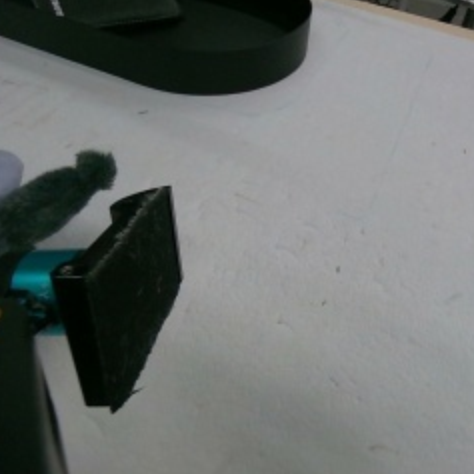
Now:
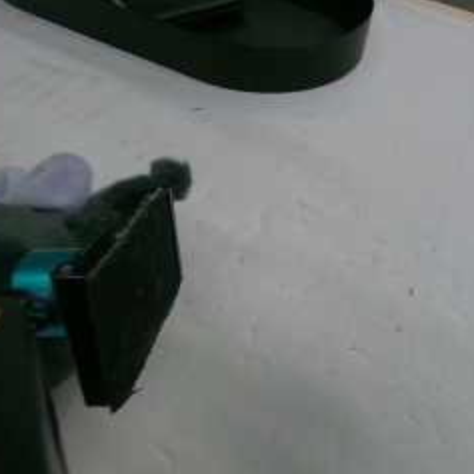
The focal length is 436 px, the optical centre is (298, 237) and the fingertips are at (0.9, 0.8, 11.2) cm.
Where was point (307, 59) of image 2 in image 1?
[249, 61]
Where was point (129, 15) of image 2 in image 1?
[74, 26]
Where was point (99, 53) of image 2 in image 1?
[48, 63]
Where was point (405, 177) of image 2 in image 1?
[338, 166]
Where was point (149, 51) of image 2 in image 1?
[97, 60]
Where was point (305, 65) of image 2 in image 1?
[247, 67]
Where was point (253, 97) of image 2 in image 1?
[197, 99]
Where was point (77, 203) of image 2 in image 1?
[3, 193]
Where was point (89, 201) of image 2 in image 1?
[15, 191]
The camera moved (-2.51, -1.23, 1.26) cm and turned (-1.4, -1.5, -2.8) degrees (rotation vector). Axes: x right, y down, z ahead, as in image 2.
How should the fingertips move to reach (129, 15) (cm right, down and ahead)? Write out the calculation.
Match in image 1: (74, 26)
Lens distortion: small
Corrected for the turn = (74, 26) rotated by (1.4, 1.5, 2.8) degrees = (96, 5)
Shift in x = 96 - 129 = -33 px
Pixels from centre = 96 - 298 = -202 px
Depth = (focal length × move right - pixels from centre × move ahead) / shift = (436 × (-2.51) - (-202) × 1.26) / (-33) = (-1094.36 - (-254.52)) / (-33) = -839.84 / (-33) = 25.4 cm
Right of the camera ≈ -9.9 cm
Down from the camera ≈ -13.1 cm
From the fingertips = (right, down, depth) - fingertips = (-9.9, -13.1, 25.4) - (0.9, 0.8, 11.2) = (-10.8, -13.9, 14.2) cm
If I closed now, would that point be between the fingertips? no
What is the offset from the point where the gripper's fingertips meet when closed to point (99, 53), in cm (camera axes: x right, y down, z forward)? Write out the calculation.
Match in image 1: (48, 63)
Lens distortion: small
Corrected for the turn = (48, 63) rotated by (1.4, 1.5, 2.8) degrees = (69, 41)
Shift in x = 69 - 99 = -30 px
Pixels from centre = 69 - 298 = -229 px
Depth = (focal length × move right - pixels from centre × move ahead) / shift = (436 × (-2.51) - (-229) × 1.26) / (-30) = (-1094.36 - (-288.54)) / (-30) = -805.82 / (-30) = 26.9 cm
Right of the camera ≈ -12.4 cm
Down from the camera ≈ -11.5 cm
From the fingertips = (right, down, depth) - fingertips = (-12.4, -11.5, 26.9) - (0.9, 0.8, 11.2) = (-13.3, -12.3, 15.7) cm
If I closed now, would that point be between the fingertips? no
